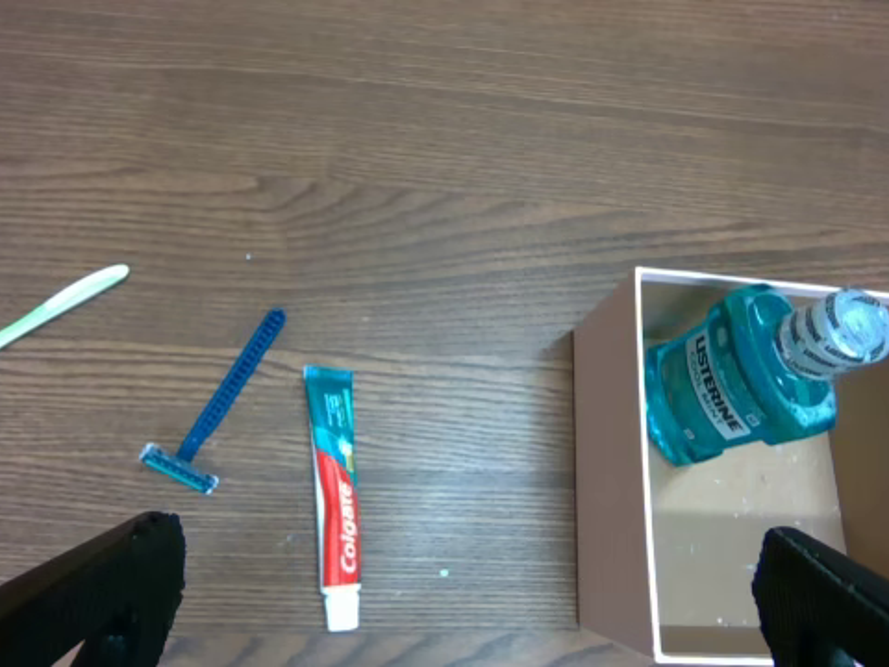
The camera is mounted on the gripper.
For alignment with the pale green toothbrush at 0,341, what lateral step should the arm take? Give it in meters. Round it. 0.27 meters to the left, more or less.
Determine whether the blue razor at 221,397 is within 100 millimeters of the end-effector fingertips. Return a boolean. false
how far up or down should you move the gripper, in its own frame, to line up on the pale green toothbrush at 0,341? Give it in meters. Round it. It's 0.08 meters down in the gripper's frame.
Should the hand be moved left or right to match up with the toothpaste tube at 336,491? Looks like left.
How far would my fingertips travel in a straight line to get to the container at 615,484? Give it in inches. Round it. Looks like 9 inches.
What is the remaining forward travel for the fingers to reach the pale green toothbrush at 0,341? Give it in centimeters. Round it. Approximately 24 centimeters.
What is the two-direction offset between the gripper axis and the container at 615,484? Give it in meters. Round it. To center the container at 615,484 on the tool axis, the gripper moves 0.08 meters to the right and 0.13 meters down.
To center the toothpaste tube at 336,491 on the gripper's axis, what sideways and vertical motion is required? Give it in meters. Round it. Move the gripper 0.07 meters to the left and 0.15 meters down.
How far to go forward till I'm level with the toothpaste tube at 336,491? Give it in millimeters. 190 millimeters.
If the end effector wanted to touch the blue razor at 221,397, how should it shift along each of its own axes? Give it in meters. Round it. Using the gripper's own axes, the move from the fingertips to the blue razor at 221,397 is 0.15 meters to the left, 0.12 meters down and 0.23 meters forward.
